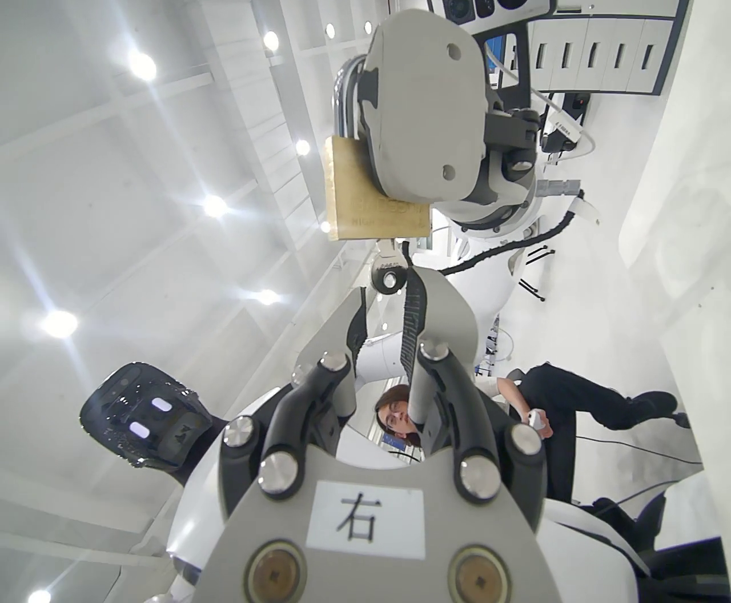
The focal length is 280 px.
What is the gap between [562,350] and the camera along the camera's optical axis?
257.5 centimetres

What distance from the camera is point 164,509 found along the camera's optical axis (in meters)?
2.736

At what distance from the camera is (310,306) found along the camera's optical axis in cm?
457.2

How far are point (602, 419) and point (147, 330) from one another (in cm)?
342.1

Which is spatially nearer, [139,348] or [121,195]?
[121,195]

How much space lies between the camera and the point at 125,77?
2.043 metres

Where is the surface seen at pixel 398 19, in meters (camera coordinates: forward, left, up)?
(0.103, -0.011, 0.106)

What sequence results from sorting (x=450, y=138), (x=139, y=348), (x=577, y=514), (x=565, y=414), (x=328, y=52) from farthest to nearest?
(x=328, y=52), (x=139, y=348), (x=565, y=414), (x=577, y=514), (x=450, y=138)

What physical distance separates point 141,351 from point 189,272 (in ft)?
2.949

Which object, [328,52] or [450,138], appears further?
[328,52]

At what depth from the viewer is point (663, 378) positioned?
3.932 ft

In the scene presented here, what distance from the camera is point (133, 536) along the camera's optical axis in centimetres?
243.8

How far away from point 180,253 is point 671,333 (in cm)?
337.0

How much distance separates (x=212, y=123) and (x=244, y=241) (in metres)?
1.329

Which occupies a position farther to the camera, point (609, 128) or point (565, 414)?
point (609, 128)

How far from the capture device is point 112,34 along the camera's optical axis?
6.143ft

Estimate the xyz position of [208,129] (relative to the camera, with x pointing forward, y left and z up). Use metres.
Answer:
(2.801, 1.745, 1.674)

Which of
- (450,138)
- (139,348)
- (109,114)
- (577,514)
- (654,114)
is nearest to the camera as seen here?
(450,138)

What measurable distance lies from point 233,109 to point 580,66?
318.0 centimetres

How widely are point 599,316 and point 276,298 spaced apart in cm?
363.1

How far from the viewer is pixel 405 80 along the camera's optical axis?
0.346 ft

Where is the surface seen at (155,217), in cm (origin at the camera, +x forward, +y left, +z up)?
(246.7, 204.2, 65.5)

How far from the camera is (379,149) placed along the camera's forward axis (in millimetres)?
107
